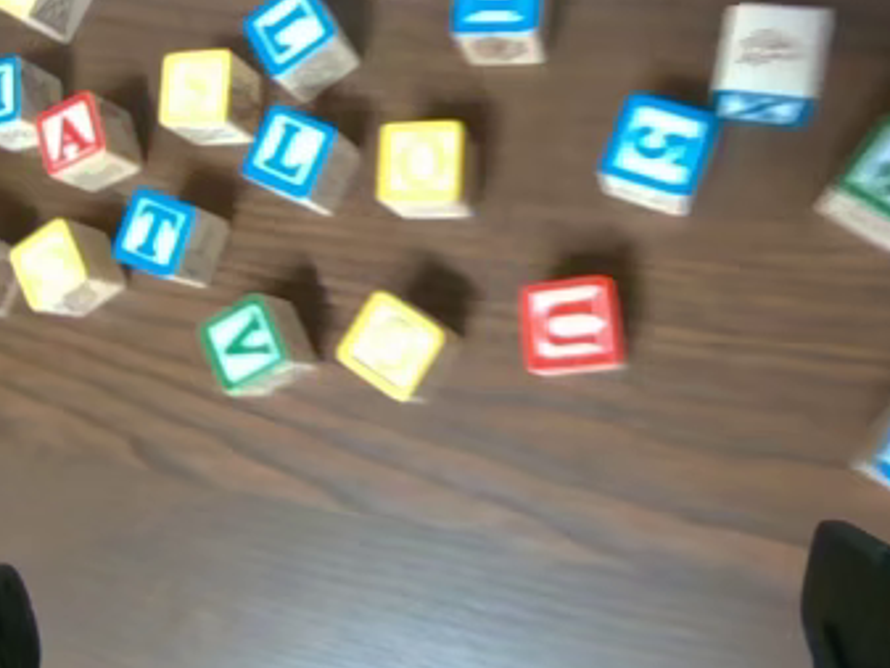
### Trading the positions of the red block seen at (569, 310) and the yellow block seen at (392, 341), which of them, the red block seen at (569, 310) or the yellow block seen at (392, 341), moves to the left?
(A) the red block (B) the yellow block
A

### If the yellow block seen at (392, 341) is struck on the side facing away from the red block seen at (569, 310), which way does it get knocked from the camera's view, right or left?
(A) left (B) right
B

